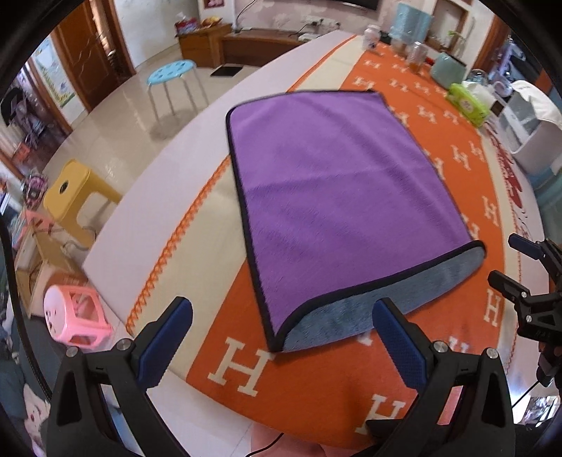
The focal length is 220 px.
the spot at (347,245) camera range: 20 cm
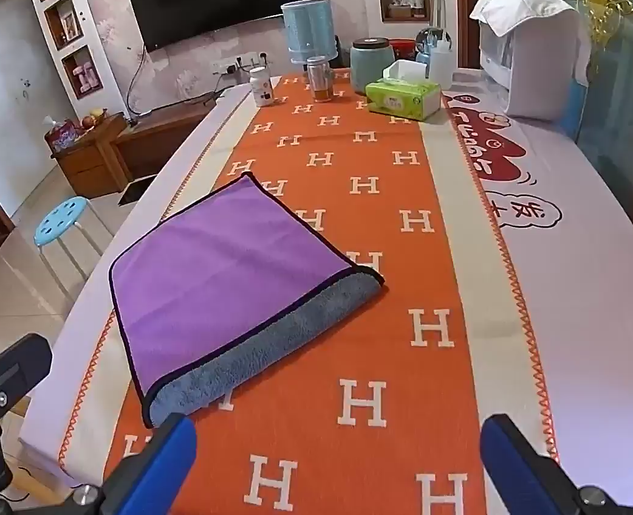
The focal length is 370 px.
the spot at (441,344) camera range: 34 cm
